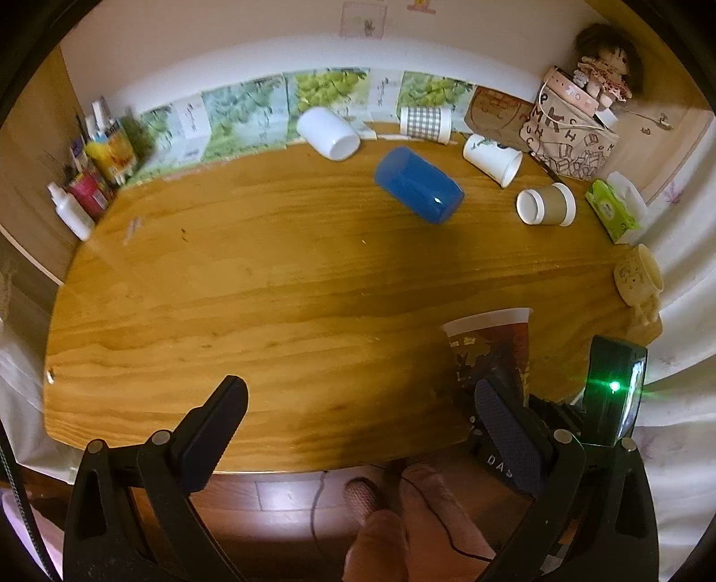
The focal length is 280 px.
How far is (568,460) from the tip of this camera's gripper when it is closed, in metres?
0.100

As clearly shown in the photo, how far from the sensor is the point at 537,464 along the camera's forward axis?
0.187 ft

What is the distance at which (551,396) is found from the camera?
246 millimetres

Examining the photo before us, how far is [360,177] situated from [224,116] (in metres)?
0.302

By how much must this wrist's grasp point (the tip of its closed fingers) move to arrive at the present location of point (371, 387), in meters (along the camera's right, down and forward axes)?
(0.012, 0.046, 0.113)

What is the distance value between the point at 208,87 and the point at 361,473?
1.117 meters

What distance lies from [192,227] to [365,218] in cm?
22.8

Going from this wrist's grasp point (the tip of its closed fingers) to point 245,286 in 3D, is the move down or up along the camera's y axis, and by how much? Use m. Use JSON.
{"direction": "up", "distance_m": 0.048}

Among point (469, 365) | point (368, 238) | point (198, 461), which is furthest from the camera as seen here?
point (368, 238)

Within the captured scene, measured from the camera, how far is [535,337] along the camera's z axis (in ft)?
0.905

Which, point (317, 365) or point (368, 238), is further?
point (368, 238)

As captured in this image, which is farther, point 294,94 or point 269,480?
point 269,480

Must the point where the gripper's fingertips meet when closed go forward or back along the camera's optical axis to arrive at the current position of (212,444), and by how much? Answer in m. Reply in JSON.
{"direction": "back", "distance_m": 0.055}

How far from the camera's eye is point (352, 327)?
0.267 metres

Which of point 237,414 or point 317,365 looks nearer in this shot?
point 237,414

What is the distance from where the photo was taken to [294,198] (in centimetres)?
33.3

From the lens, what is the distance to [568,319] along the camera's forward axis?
290mm

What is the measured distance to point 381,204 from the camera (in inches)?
13.32

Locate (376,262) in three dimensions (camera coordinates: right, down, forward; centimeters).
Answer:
(1.9, -4.1, 30.1)

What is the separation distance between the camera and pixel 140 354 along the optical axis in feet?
0.763

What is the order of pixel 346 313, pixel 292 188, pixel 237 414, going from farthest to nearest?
1. pixel 292 188
2. pixel 346 313
3. pixel 237 414

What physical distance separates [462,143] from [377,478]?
0.998 meters

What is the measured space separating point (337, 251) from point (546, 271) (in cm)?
28.7

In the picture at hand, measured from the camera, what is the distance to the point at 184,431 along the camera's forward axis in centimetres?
6.8

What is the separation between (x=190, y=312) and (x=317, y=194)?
0.703ft

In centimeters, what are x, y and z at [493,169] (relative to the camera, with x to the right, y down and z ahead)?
(21.1, -20.3, 35.9)

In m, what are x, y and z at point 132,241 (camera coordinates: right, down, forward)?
(-0.328, -0.085, 0.293)
